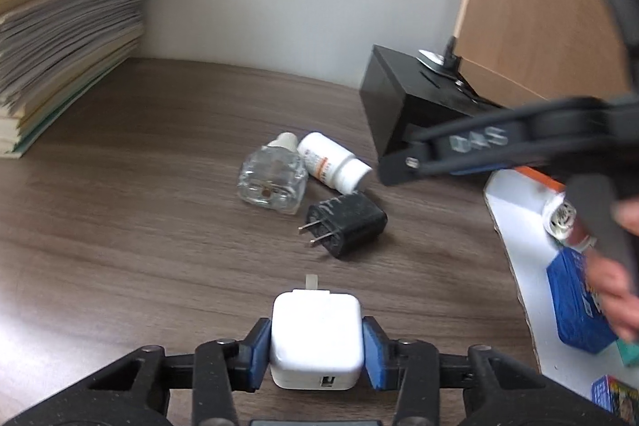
Query: How far does the camera sit from the black plug adapter? Answer in a sentence.
Result: Looking through the camera, the black plug adapter is about 0.213 m away.
Query: How far does the camera sit from the white pill bottle? Answer in a sentence.
Result: Looking through the camera, the white pill bottle is about 0.250 m away.
Query: How far does the camera sit from the dark wood-grain desk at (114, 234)? Answer in a sentence.
Result: Looking through the camera, the dark wood-grain desk is about 0.189 m away.
Query: How far does the camera sit from the white charger? Answer in a sentence.
Result: Looking through the camera, the white charger is about 0.136 m away.
Query: Width across the black plug adapter, please. Answer in a sentence.
Result: A gripper closing on the black plug adapter needs an opening of about 0.051 m.
Query: How wide must the gripper open to fit around the white pill bottle? Answer in a sentence.
Result: The span of the white pill bottle from edge to edge is 0.033 m.
